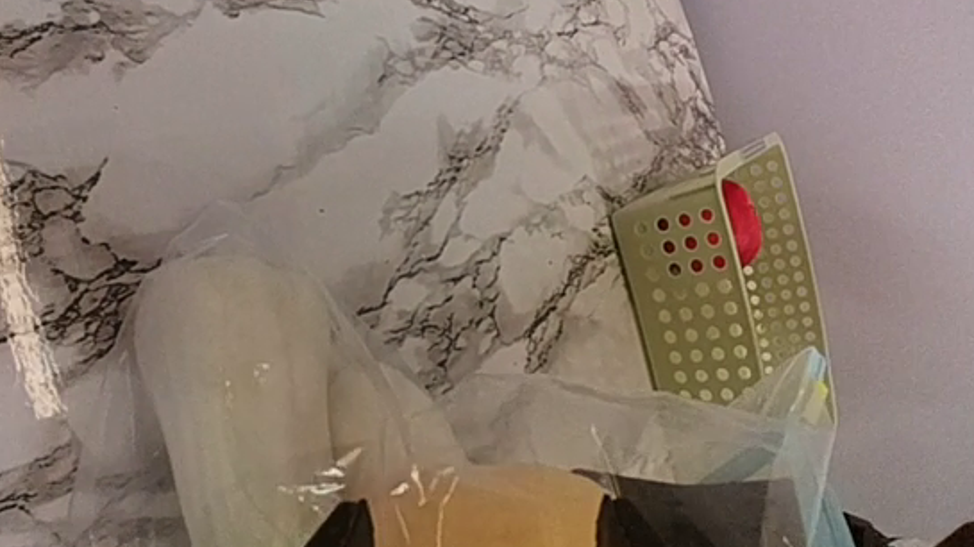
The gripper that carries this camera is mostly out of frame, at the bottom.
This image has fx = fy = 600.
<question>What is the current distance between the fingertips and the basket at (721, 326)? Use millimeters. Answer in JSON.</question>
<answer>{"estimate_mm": 299}</answer>
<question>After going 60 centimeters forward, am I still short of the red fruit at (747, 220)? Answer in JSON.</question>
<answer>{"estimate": false}</answer>
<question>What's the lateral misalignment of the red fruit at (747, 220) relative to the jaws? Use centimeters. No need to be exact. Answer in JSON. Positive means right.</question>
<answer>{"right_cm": 19}</answer>
